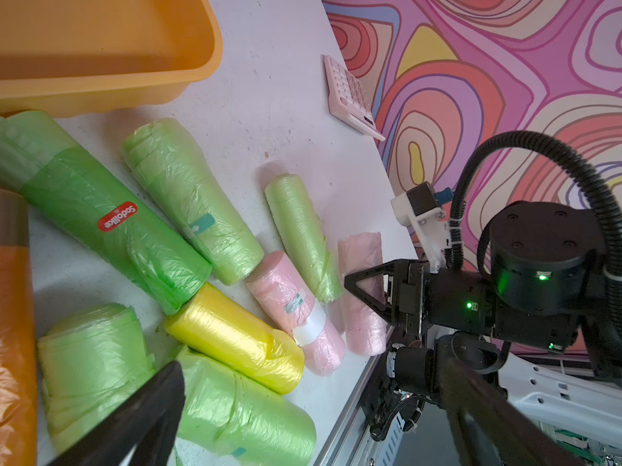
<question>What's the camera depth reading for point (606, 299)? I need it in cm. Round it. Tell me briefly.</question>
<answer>Seen from the camera, point (606, 299) lies at a depth of 18 cm.</answer>
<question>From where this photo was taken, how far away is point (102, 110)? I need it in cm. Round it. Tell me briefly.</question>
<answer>From the viewpoint of this photo, point (102, 110) is 20 cm away.</answer>
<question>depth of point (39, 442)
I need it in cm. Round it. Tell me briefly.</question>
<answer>From the viewpoint of this photo, point (39, 442) is 16 cm away.</answer>
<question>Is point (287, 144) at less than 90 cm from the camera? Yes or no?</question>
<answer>Yes</answer>
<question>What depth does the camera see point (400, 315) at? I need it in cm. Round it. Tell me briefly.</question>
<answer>Looking through the camera, point (400, 315) is about 28 cm away.</answer>
